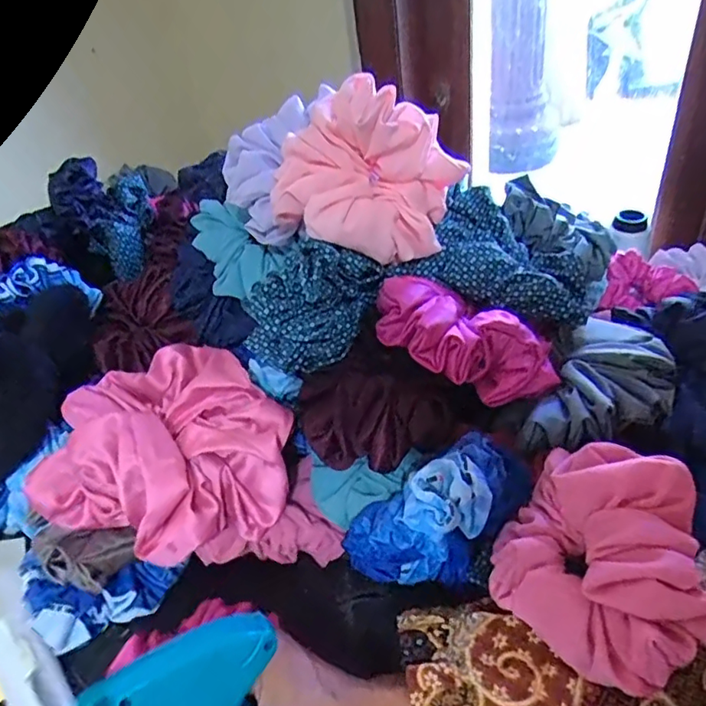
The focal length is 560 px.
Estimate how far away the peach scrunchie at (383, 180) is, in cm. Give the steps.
Edge pixels: (282, 146), (446, 206)
Actual size ≈ 12.1 cm
Apparent size = √((446 - 282)² + (206 - 146)²) = 175 px
Distance = focal length × actual size / apparent size = 560 × 12.1 / 175 = 38.7 cm
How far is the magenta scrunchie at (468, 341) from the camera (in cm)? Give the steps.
Edge pixels: (383, 281), (557, 385)
Actual size ≈ 13.7 cm
Apparent size = √((557 - 383)² + (385 - 281)²) = 203 px
Distance = focal length × actual size / apparent size = 560 × 13.7 / 203 = 37.8 cm
